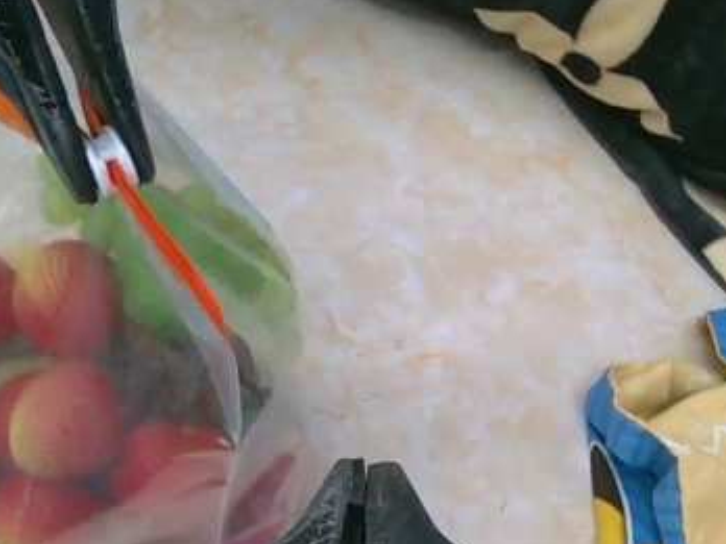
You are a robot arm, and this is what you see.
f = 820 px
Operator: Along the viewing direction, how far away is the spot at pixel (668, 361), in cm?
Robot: 42.7 centimeters
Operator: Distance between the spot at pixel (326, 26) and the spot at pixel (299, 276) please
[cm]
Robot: 20.8 centimeters
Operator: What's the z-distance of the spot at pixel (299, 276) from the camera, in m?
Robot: 0.471 meters
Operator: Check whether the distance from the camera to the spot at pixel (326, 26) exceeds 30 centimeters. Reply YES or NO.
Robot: YES
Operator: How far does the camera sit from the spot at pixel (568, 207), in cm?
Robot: 53.5 centimeters
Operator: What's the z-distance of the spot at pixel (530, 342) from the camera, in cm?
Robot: 47.2 centimeters
